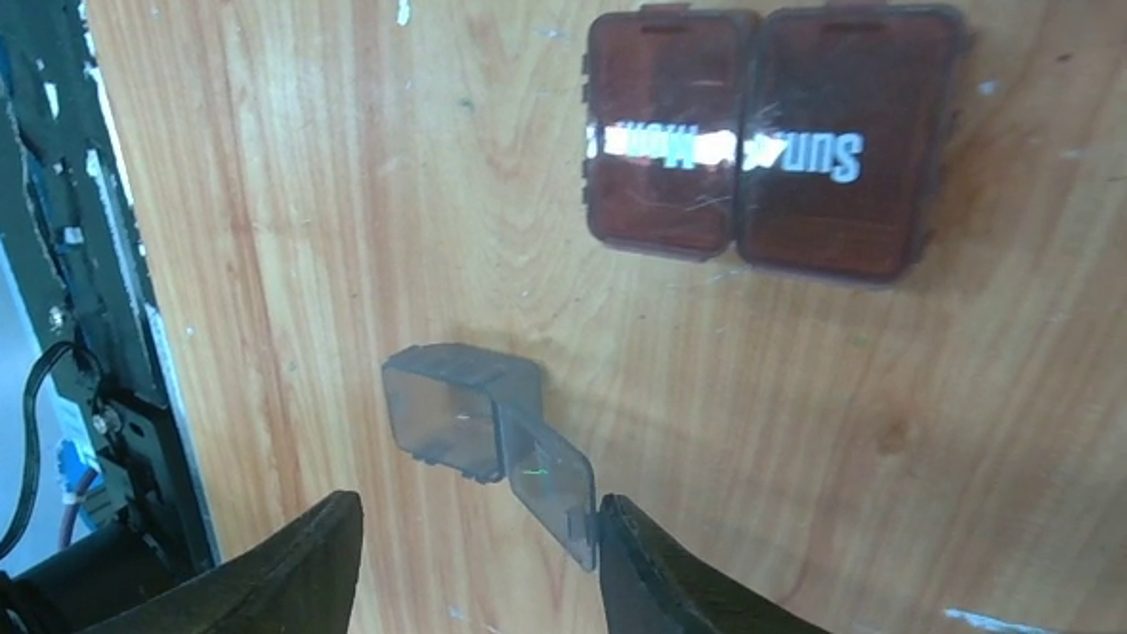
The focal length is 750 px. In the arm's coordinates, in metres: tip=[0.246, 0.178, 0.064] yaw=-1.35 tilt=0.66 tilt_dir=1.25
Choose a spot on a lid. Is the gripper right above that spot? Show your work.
Lid: at (665, 65)
Spot straight below the gripper: (543, 454)
Offset right in the image: about 0.019 m
Offset up in the image: about 0.081 m
Image right, in the arm's axes = (cos(yaw), sin(yaw)) = (cos(-1.35), sin(-1.35)) = (0.219, -0.976)
Image up, in the arm's axes = (-sin(yaw), cos(yaw)) = (0.976, 0.219)
Move = offset right * image right + offset up * image up = 0.019 * (0.219, -0.976) + 0.081 * (0.976, 0.219) = (0.083, -0.001) m
Target = tip + move = (0.246, 0.178) + (0.083, -0.001) = (0.329, 0.177) m
Distance to move = sqrt(0.083^2 + (-0.001)^2) = 0.083 m
Lined up (within 0.02 m)? 0.083 >= 0.02, so no
